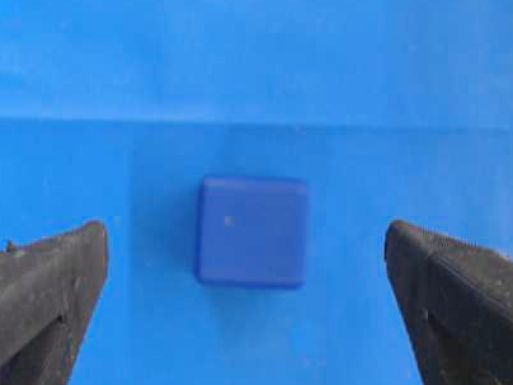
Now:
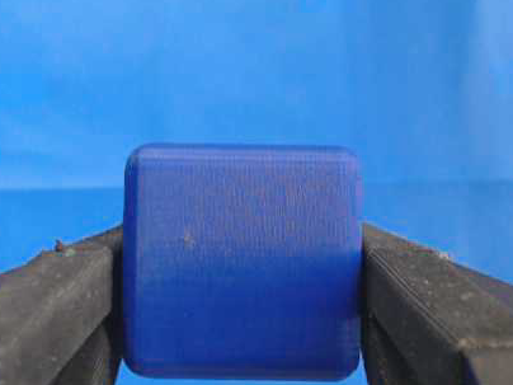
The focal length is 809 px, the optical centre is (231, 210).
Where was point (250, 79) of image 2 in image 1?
out of view
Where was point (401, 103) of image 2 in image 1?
[444, 35]
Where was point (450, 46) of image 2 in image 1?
out of view
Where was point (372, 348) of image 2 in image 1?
on the gripper
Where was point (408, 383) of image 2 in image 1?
on the gripper
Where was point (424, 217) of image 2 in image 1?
[462, 172]
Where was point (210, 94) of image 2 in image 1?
[216, 14]
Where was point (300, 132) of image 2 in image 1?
[322, 65]
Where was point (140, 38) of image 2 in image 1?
out of view
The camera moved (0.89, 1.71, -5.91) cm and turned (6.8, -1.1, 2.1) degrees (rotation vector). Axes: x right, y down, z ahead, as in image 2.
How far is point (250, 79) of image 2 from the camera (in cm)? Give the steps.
Same point in image 1: out of view, so can't triangulate
Estimated depth ≈ 40.0 cm
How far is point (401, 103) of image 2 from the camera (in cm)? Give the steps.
Same point in image 1: (444, 35)
Lens distortion: small
Without the rotation = (444, 35) rotated by (-6.8, 1.1, -2.1) degrees = (452, 125)
Shift in x = 452 - 401 = 51 px
Pixels from centre = 452 - 231 = 221 px
Depth = (focal length * move right - pixels from centre * move ahead) / shift = (809 * 0.89 - 221 * (-5.91)) / 51 = (720.01 - (-1306.11)) / 51 = 2026.12 / 51 = 39.7 cm
